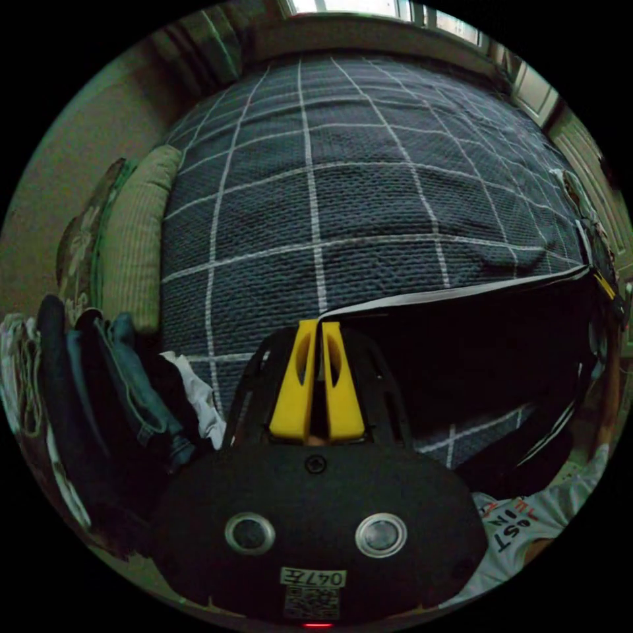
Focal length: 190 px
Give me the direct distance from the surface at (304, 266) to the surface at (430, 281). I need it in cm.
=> 23.3
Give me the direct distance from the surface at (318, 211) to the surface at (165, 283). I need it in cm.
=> 40.7
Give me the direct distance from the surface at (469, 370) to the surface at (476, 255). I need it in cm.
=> 23.4
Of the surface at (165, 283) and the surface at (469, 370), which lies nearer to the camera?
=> surface at (469, 370)
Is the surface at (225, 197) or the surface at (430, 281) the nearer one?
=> surface at (430, 281)
